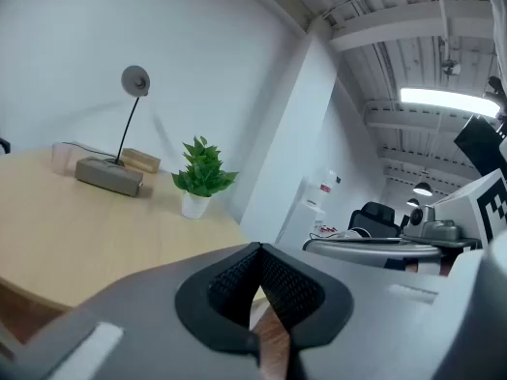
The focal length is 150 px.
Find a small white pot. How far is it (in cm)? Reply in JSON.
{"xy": [193, 205], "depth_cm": 47.4}
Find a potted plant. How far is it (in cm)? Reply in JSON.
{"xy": [204, 178], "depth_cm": 47.4}
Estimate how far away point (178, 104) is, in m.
0.862
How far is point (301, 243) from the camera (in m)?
1.434
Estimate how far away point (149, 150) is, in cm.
83.4
